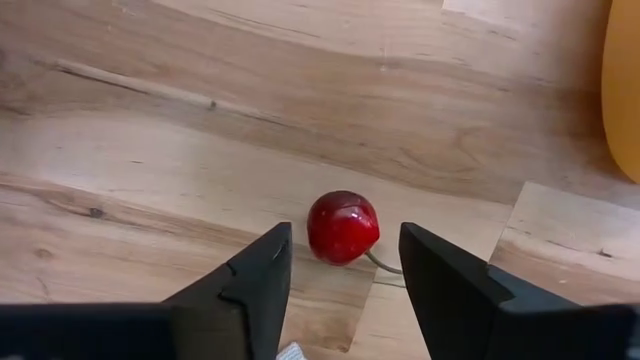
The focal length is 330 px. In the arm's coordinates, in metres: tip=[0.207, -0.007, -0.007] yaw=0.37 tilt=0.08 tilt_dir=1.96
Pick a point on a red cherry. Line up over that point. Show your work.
Red cherry: at (343, 230)
Going straight down, the gripper lands at: (352, 239)
Error right in the picture ≈ -0.003 m
Error up in the picture ≈ 0.003 m
Picture right, in the arm's axes = (cos(yaw), sin(yaw)) = (cos(0.37), sin(0.37)) = (0.932, 0.362)
Picture up, in the arm's axes = (-sin(yaw), cos(yaw)) = (-0.362, 0.932)
Move = error right × picture right + error up × picture up = -0.003 × (0.932, 0.362) + 0.003 × (-0.362, 0.932) = (-0.004, 0.002) m
Goal = tip + move = (0.207, -0.007) + (-0.004, 0.002) = (0.203, -0.005) m
Length of the move = √((-0.004)² + 0.002²) = 0.004 m
Lined up to begin with (within 0.02 m)? 0.004 < 0.02, so yes
